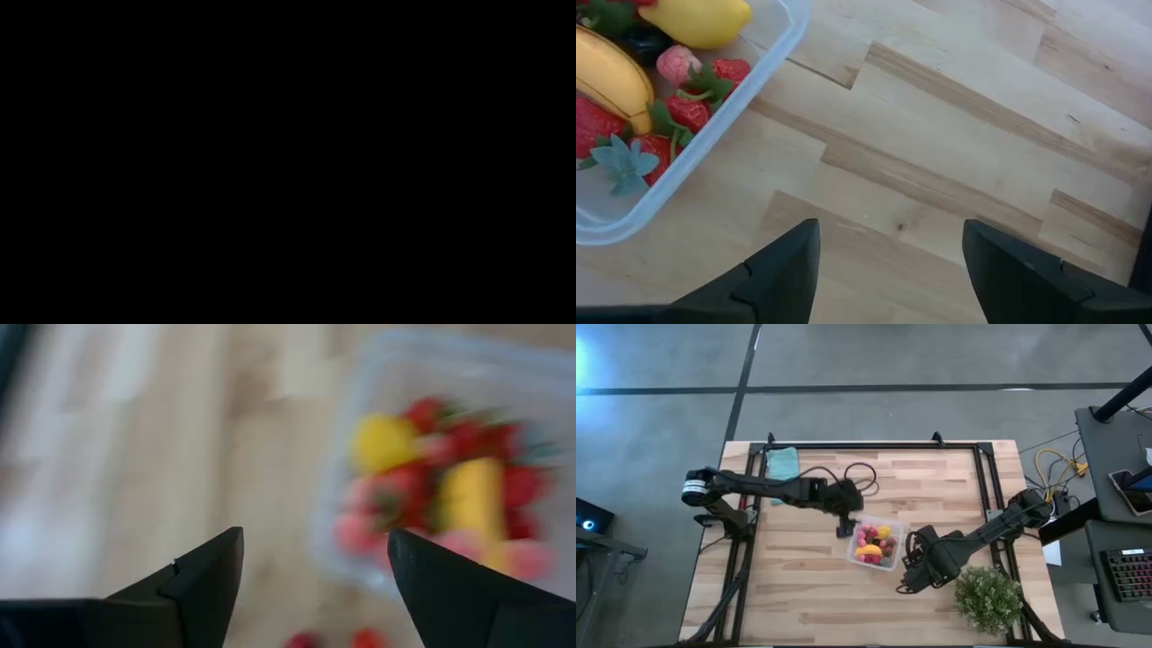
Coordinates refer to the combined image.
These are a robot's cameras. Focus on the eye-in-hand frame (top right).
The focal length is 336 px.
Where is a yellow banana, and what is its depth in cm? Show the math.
Position in the image: (594, 69)
Edge pixels: (586, 94), (616, 45)
Size in the image = sqrt((616 - 586)^2 + (94 - 45)^2) = 57 px
Actual size: about 3.3 cm
Distance from the camera = focal length * actual size / size in the image = 336 * 3.3 / 57 = 19.5 cm
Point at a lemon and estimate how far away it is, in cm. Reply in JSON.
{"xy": [697, 14], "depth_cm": 19.6}
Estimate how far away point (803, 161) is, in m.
0.238
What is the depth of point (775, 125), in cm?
23.6
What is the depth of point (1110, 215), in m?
0.285
